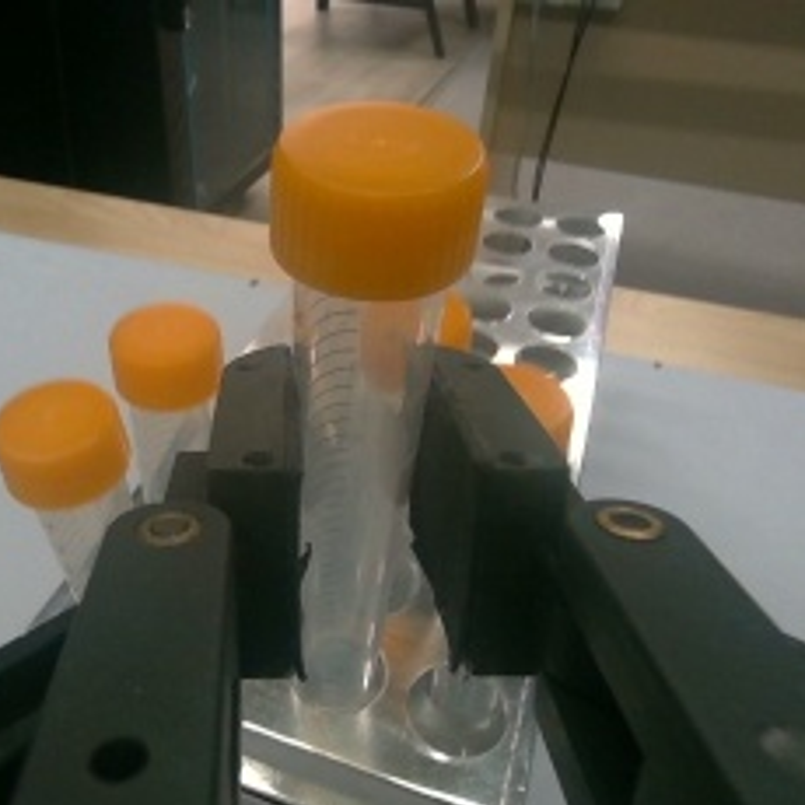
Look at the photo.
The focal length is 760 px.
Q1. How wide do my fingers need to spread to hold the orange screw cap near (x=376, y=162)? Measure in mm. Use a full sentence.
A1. The orange screw cap near (x=376, y=162) is approximately 18 millimetres in width.

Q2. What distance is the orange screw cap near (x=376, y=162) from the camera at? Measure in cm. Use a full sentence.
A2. The distance from the camera to the orange screw cap near (x=376, y=162) is 6.4 centimetres.

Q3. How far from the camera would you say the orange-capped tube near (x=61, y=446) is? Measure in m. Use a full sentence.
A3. From the lens, the orange-capped tube near (x=61, y=446) is about 0.119 metres away.

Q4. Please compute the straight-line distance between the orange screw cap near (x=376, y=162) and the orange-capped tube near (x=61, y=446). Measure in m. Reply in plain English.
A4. Straight-line distance, the orange screw cap near (x=376, y=162) to the orange-capped tube near (x=61, y=446): 0.075 metres.

